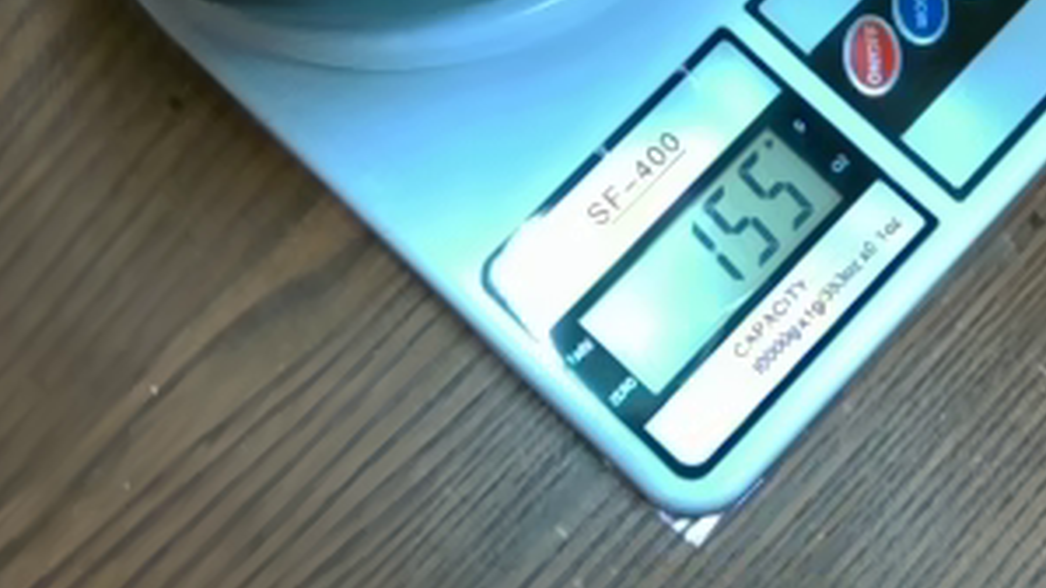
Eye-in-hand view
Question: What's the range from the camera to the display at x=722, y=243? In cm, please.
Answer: It's roughly 21.2 cm from the lens.

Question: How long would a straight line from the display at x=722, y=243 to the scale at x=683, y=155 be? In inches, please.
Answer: Around 0.7 in.

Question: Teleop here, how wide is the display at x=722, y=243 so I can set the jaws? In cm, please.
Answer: About 2.1 cm.

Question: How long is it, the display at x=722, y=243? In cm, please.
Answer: Probably 5.1 cm.

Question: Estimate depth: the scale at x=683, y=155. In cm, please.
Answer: Roughly 21.4 cm.

